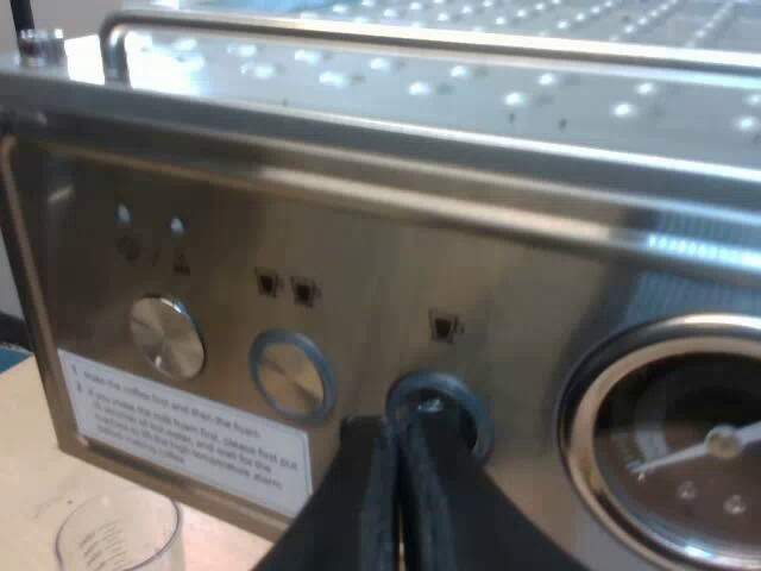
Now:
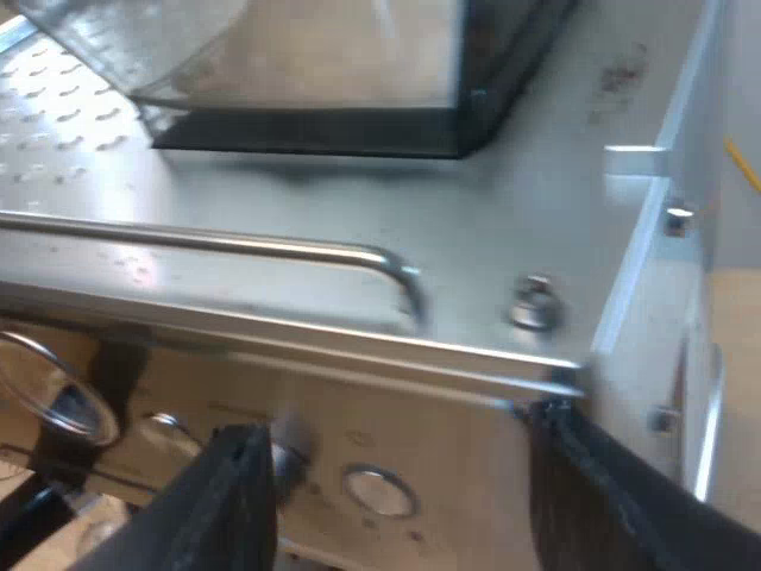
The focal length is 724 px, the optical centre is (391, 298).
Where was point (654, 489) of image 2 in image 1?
on the gripper
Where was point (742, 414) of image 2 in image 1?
out of view
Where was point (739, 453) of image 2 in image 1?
out of view
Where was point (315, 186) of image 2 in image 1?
out of view
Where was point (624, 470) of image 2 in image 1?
on the gripper
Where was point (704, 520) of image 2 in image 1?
on the gripper
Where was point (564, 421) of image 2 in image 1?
on the gripper
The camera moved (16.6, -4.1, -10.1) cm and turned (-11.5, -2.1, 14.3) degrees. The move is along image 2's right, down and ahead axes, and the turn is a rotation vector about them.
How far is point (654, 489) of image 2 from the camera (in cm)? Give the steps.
Same point in image 1: it moves with the camera, so can't triangulate
Estimated depth ≈ 8.8 cm
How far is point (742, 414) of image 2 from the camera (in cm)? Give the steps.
Same point in image 1: out of view, so can't triangulate
Estimated depth ≈ 48.0 cm
